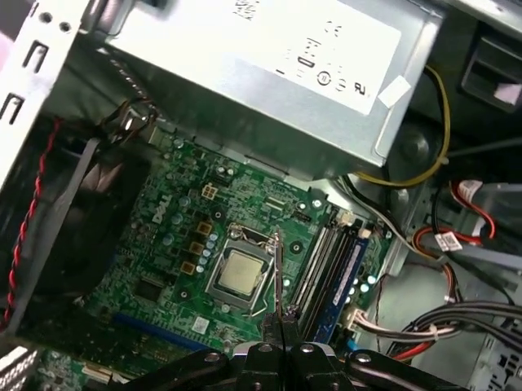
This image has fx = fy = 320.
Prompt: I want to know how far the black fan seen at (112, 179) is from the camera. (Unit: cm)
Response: Approximately 19.1 cm

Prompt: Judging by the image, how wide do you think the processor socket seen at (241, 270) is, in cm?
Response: Approximately 4.6 cm

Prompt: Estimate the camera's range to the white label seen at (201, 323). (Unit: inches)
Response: Approximately 11.0 in

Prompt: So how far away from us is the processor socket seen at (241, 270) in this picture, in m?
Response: Approximately 0.278 m

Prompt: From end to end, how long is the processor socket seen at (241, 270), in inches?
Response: Approximately 2.6 in

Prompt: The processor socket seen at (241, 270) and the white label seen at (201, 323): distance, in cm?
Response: Approximately 5.9 cm

